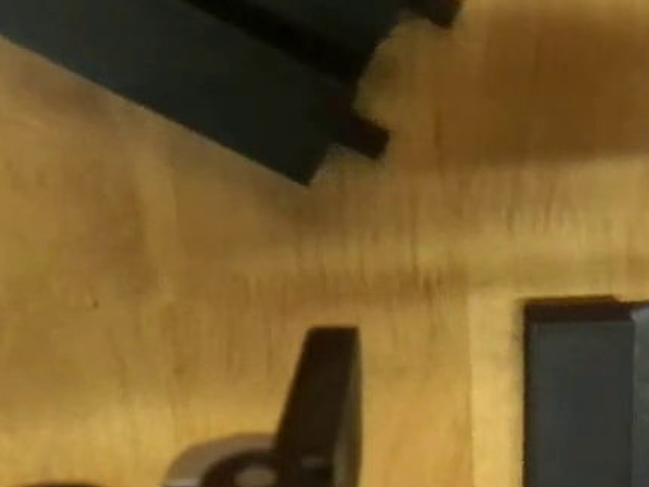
From where the picture was taken, the spot at pixel (279, 301) is about 281 millimetres away.
The spot at pixel (351, 73) lies at roughly 257 millimetres from the camera.
The direct distance between the spot at pixel (351, 73) and the spot at pixel (117, 333) works out to 88 millimetres.
